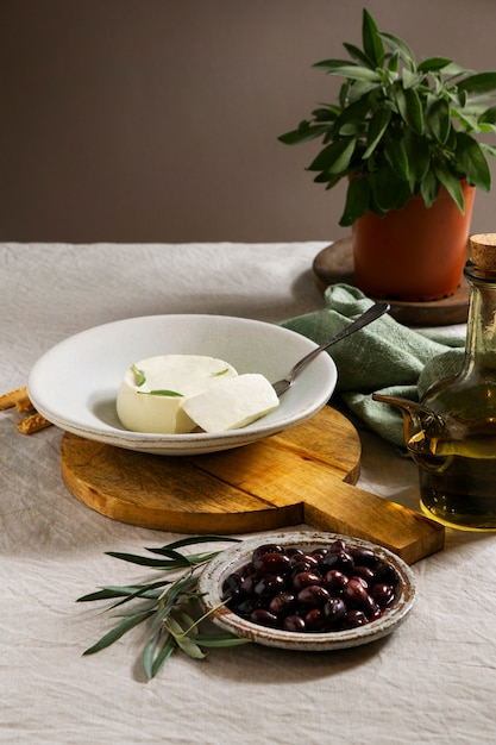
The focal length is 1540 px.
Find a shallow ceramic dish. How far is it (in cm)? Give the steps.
Location: (135, 339)
Edges: (27, 384), (334, 370)
Size in the image = sqrt((334 - 27)^2 + (384 - 370)^2) = 307 px
Actual size: about 24.1 cm
Distance from the camera = focal length * actual size / size in the image = 1540 * 24.1 / 307 = 120.9 cm
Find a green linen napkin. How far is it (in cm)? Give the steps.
Location: (378, 358)
Edges: (307, 313), (424, 389)
Size in the image = sqrt((424 - 307)^2 + (389 - 313)^2) = 140 px
Actual size: about 11.2 cm
Distance from the camera = focal length * actual size / size in the image = 1540 * 11.2 / 140 = 123.2 cm
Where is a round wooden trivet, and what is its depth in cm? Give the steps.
Location: (250, 488)
Edges: (64, 474), (443, 527)
Size in the image = sqrt((443 - 64)^2 + (527 - 474)^2) = 383 px
Actual size: about 26.8 cm
Distance from the camera = focal length * actual size / size in the image = 1540 * 26.8 / 383 = 107.8 cm
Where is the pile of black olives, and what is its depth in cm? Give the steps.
Location: (312, 587)
Edges: (223, 590), (397, 584)
Size in the image = sqrt((397 - 223)^2 + (590 - 584)^2) = 174 px
Actual size: about 10.6 cm
Distance from the camera = focal length * actual size / size in the image = 1540 * 10.6 / 174 = 93.8 cm
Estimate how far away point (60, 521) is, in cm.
107.2
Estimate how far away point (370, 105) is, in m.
1.340
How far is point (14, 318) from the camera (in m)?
1.478
